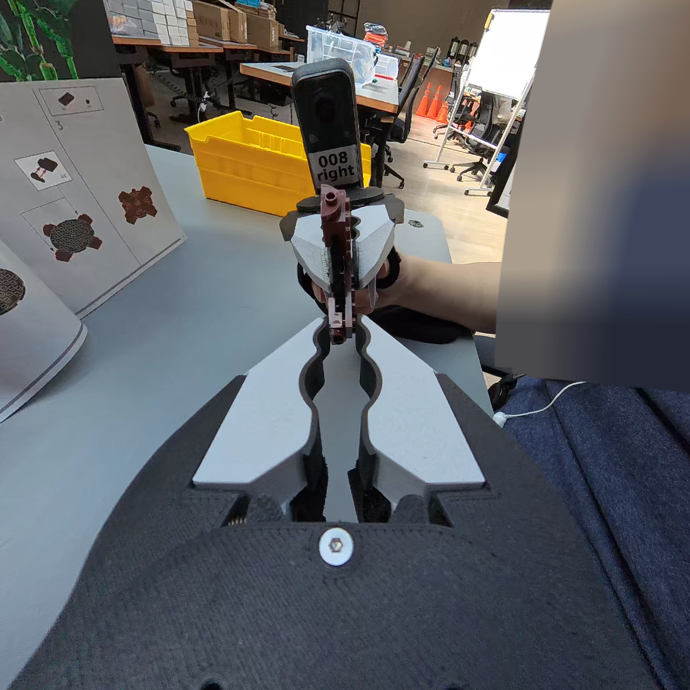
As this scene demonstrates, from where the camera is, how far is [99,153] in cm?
30.2

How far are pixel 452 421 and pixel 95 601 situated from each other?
79 mm

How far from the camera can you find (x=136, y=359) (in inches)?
10.77

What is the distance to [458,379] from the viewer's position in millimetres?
332

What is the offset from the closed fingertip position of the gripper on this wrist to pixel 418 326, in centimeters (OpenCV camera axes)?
(9.2, -0.9, 20.5)

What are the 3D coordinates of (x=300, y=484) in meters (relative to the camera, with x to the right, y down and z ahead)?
(-0.011, 0.036, 0.074)

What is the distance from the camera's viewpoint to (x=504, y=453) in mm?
70

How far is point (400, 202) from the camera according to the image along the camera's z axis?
21.3 cm

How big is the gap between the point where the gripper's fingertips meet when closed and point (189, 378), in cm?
19.1

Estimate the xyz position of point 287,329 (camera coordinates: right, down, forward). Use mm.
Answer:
(-67, -18, 338)

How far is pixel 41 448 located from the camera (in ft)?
0.69

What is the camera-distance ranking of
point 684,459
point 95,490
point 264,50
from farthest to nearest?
1. point 264,50
2. point 95,490
3. point 684,459

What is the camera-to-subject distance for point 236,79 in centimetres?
421.4

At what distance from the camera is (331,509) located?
0.22 meters

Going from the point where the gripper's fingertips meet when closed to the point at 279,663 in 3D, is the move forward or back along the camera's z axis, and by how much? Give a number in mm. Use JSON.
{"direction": "back", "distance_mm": 114}

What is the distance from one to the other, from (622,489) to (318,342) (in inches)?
9.00

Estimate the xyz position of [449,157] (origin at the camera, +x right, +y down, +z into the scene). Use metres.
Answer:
(1.621, -2.916, 4.495)

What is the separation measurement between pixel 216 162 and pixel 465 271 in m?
0.43

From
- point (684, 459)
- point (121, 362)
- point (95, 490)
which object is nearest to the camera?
point (684, 459)

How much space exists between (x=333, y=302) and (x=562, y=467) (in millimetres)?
233

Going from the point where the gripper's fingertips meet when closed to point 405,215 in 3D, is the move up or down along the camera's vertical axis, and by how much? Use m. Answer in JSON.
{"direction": "up", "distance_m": 0.275}

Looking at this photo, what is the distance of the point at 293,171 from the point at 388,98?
1500 millimetres

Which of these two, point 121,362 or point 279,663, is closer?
point 279,663

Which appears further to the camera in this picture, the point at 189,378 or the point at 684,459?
the point at 189,378

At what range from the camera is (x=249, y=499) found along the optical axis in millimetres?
63

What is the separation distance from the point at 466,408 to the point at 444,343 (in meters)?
0.30

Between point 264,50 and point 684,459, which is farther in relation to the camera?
point 264,50
